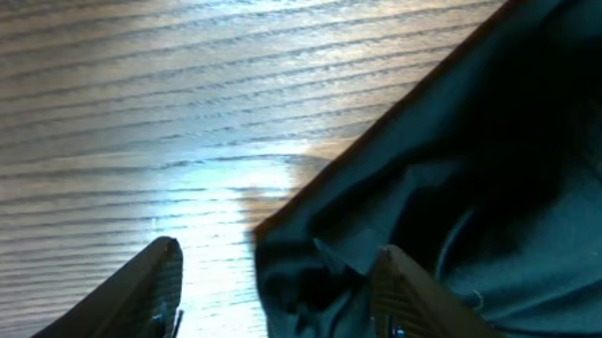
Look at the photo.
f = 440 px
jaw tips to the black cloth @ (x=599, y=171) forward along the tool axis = 4.5 centimeters
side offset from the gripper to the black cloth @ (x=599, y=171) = right: 10.3 centimeters
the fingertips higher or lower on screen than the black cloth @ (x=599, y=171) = lower
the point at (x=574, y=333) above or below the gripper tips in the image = below
